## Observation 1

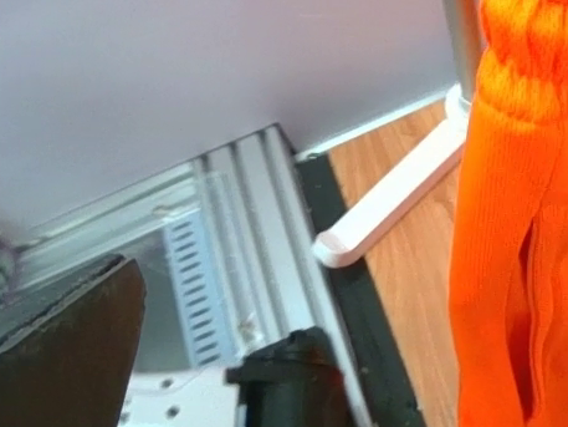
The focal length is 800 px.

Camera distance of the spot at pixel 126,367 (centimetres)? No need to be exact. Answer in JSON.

{"estimate_cm": 15}

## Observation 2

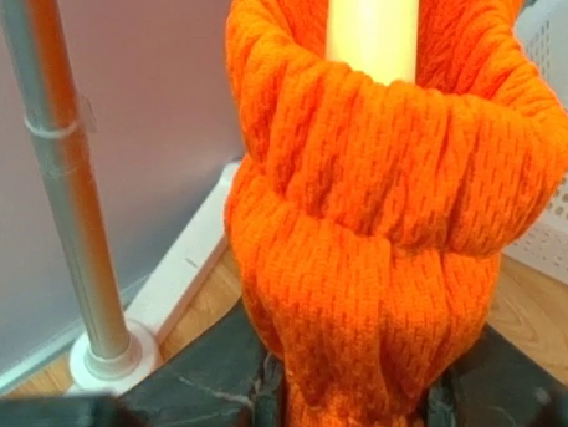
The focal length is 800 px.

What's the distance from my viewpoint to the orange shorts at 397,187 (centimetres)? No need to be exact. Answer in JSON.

{"estimate_cm": 8}

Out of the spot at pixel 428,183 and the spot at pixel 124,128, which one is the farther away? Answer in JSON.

{"estimate": "spot at pixel 124,128"}

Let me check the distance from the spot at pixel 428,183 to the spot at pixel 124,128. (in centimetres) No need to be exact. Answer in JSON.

{"estimate_cm": 49}

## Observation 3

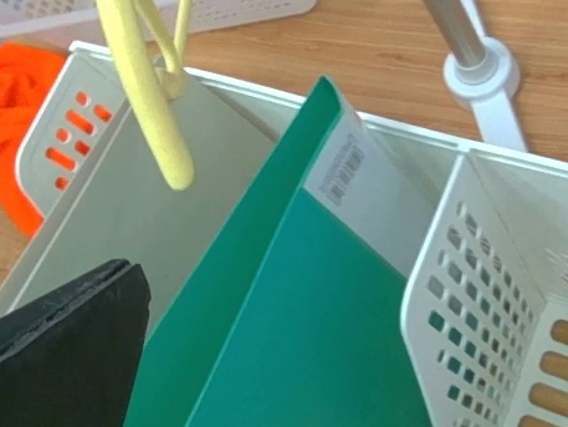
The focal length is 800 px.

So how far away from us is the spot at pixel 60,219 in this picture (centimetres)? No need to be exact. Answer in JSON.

{"estimate_cm": 39}

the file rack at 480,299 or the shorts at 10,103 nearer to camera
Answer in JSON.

{"estimate": "file rack"}

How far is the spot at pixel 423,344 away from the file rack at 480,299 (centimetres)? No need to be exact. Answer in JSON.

{"estimate_cm": 7}

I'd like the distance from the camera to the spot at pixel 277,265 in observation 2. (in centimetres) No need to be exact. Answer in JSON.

{"estimate_cm": 8}

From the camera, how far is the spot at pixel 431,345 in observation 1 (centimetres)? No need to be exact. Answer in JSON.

{"estimate_cm": 62}

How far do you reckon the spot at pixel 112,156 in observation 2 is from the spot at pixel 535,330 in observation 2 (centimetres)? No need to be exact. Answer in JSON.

{"estimate_cm": 32}

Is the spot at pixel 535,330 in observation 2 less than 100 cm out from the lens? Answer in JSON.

{"estimate": true}

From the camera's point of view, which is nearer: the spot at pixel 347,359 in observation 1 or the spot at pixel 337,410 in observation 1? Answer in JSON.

{"estimate": "spot at pixel 337,410 in observation 1"}

